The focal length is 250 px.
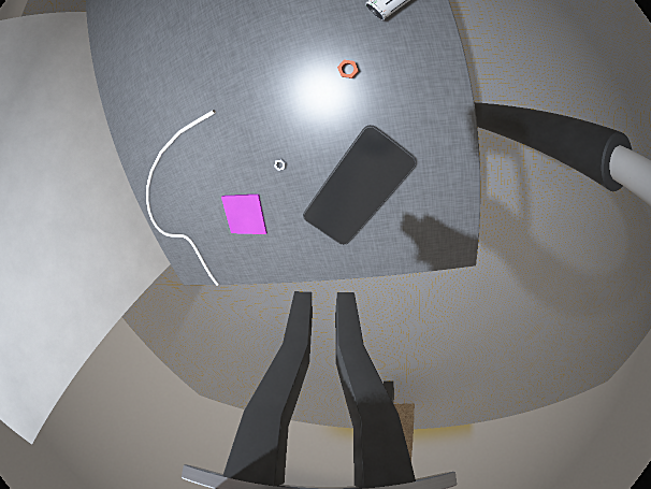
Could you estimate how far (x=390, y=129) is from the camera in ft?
0.81

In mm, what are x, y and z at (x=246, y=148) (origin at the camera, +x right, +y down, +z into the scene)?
(-102, -124, 291)

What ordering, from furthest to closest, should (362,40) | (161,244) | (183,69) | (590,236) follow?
(590,236) > (161,244) > (183,69) > (362,40)

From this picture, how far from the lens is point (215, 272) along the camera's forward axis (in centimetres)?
43.4

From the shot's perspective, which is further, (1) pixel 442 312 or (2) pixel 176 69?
(1) pixel 442 312

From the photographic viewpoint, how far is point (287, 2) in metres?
0.18

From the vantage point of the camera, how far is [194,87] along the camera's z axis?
0.826ft

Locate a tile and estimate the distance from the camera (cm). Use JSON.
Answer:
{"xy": [245, 214], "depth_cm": 34.2}

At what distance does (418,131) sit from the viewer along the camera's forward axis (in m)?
0.24

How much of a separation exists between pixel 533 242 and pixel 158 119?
1805mm

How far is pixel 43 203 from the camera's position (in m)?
0.27

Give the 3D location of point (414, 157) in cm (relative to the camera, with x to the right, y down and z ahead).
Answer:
(9.9, -9.7, 25.2)

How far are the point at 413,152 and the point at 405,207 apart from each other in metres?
0.07

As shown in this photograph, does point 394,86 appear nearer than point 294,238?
Yes

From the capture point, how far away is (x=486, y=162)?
102.2 cm

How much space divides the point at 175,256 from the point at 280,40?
16.88 inches

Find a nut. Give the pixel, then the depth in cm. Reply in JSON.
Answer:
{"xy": [280, 168], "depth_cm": 29.2}

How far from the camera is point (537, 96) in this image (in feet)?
2.45

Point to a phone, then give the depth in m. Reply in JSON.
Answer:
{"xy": [359, 185], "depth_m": 0.282}

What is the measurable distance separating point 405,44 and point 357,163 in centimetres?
15.0
